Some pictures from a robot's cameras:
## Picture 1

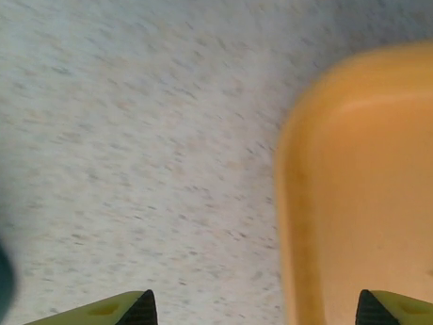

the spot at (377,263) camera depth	21cm.
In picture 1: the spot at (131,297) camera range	9cm.
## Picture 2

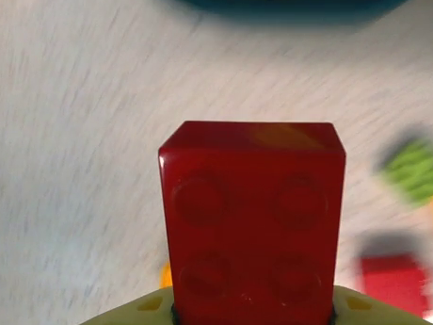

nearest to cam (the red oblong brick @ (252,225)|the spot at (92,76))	The red oblong brick @ (252,225).
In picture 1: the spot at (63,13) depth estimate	24cm.
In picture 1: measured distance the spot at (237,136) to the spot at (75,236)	13cm.
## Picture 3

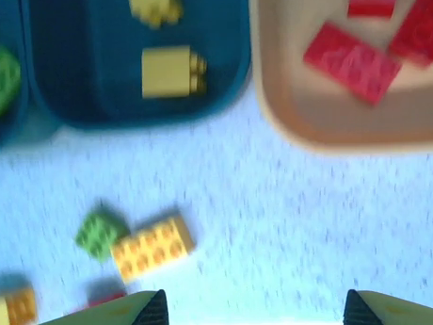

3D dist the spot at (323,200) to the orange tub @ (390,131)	7cm.
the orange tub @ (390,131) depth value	27cm.
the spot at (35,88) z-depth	28cm.
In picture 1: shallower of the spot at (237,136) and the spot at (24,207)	The spot at (237,136).
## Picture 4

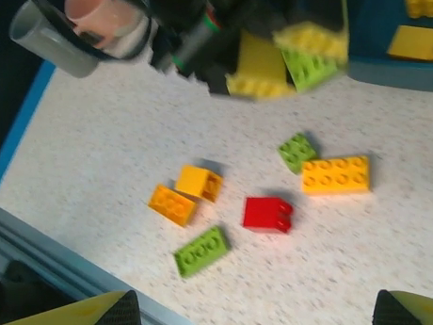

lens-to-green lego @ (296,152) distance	37cm.
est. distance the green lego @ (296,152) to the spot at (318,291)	14cm.
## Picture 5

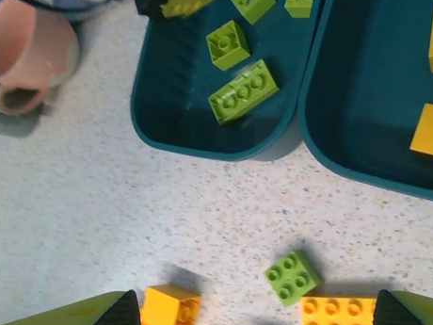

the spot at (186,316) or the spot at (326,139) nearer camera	The spot at (326,139).
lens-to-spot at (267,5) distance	35cm.
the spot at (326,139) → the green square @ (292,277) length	11cm.
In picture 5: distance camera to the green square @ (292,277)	27cm.
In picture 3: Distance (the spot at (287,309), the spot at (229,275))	5cm.
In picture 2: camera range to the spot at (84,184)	30cm.
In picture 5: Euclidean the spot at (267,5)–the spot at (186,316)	29cm.
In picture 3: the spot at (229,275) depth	31cm.
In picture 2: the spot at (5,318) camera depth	33cm.
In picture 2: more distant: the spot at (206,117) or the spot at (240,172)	The spot at (206,117).
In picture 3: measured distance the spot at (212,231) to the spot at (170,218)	4cm.
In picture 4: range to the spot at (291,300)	35cm.
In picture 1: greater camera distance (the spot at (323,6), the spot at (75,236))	The spot at (75,236).
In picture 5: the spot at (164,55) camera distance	36cm.
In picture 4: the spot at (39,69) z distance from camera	79cm.
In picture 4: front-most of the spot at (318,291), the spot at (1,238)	The spot at (318,291).
